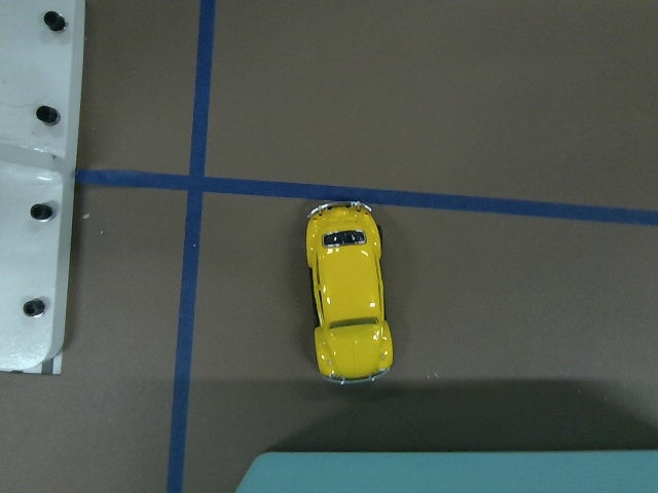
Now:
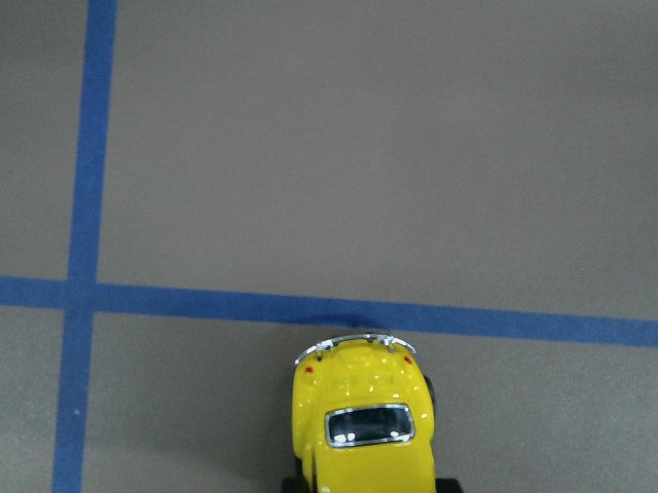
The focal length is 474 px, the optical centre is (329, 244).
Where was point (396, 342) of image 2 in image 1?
[361, 205]
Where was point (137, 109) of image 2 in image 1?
[225, 82]
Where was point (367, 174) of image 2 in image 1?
[351, 116]
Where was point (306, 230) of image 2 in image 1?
[317, 147]
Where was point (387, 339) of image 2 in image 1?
[356, 203]
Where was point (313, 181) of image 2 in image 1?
[321, 120]
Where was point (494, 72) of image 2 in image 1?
[424, 58]
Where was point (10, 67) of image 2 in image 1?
[157, 60]
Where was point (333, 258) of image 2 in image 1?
[332, 163]
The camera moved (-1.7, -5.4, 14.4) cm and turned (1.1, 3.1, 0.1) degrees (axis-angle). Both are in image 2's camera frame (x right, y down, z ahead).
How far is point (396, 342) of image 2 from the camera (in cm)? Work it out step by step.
Same point in image 1: (361, 205)
Lens distortion: small
With the camera's turn undone = (361, 205) rotated by (-1.1, -3.1, -0.1) degrees = (335, 214)
Parallax in y = 214 - 342 = -128 px
Pixels from centre = 214 - 244 = -30 px
Depth = (focal length · move down - pixels from centre · move ahead) / parallax = (474 · (-5.4) - (-30) · 14.4) / (-128) = (-2559.6 - (-432)) / (-128) = -2127.6 / (-128) = 16.6 cm
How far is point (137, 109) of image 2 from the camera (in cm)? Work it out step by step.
Same point in image 1: (225, 82)
Lens distortion: small
With the camera's turn undone = (225, 82) rotated by (-1.1, -3.1, -0.1) degrees = (198, 90)
Parallax in x = 198 - 137 = 61 px
Pixels from centre = 198 - 329 = -131 px
Depth = (focal length · move right - pixels from centre · move ahead) / parallax = (474 · (-1.7) - (-131) · 14.4) / 61 = (-805.8 - (-1886.4)) / 61 = 1080.6 / 61 = 17.7 cm
